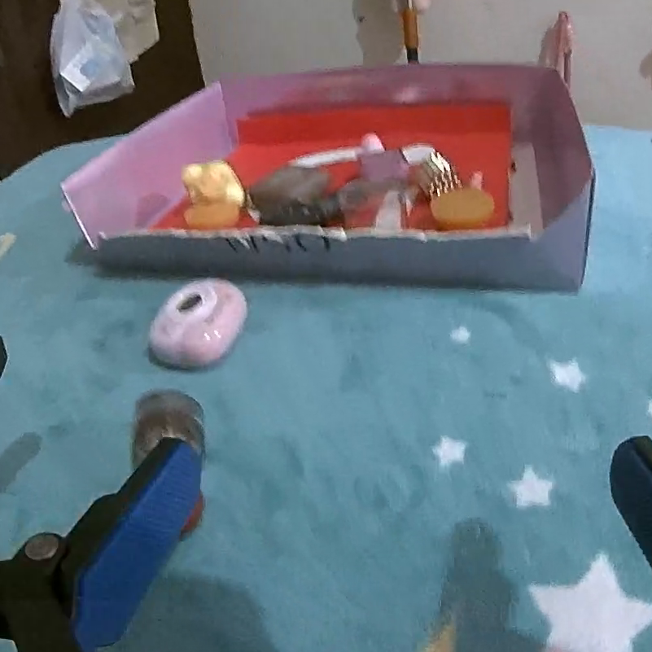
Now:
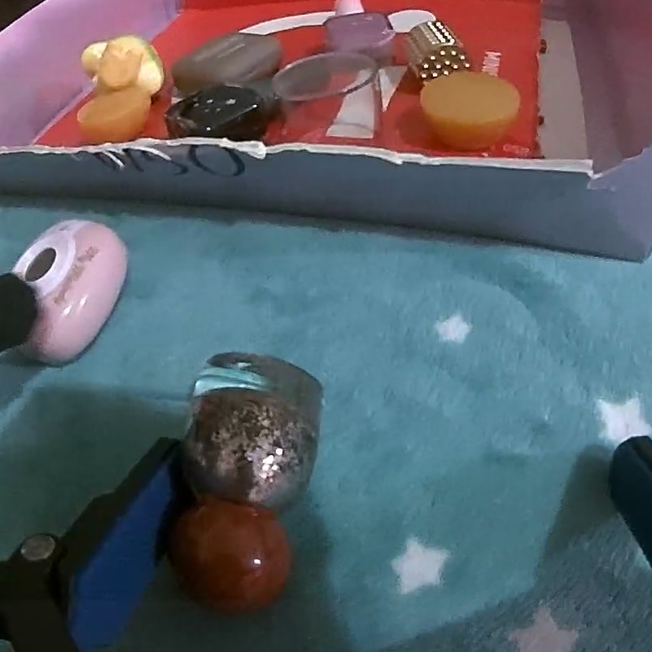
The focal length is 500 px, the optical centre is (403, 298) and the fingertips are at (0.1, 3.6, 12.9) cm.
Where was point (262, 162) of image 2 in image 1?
[343, 242]
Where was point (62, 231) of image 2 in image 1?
[200, 285]
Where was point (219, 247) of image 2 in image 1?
[306, 299]
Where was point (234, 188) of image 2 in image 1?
[315, 262]
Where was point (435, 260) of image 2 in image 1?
[447, 299]
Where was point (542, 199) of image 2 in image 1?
[507, 256]
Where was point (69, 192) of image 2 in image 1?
[182, 267]
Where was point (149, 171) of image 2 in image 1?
[262, 250]
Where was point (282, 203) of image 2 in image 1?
[344, 273]
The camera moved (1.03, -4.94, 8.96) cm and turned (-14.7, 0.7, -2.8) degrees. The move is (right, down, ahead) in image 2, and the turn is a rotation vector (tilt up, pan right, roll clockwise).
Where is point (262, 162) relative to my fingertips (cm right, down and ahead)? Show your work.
Match in image 1: (343, 242)
Lens distortion: too large to triangulate
Depth ≈ 13.5 cm
Right of the camera ≈ -4.0 cm
Down from the camera ≈ -3.9 cm
Offset = (right, down, depth) − fingertips = (-4.0, -3.9, 13.5) − (0.1, 3.6, 12.9) = (-4.1, -7.5, 0.6) cm
Between the fingers? no
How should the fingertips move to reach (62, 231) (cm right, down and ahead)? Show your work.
Match in image 1: (200, 285)
Lens distortion: too large to triangulate
Depth ≈ 13.7 cm
Right of the camera ≈ -11.3 cm
Down from the camera ≈ -2.2 cm
Offset = (right, down, depth) − fingertips = (-11.3, -2.2, 13.7) − (0.1, 3.6, 12.9) = (-11.4, -5.8, 0.8) cm
Between the fingers? no
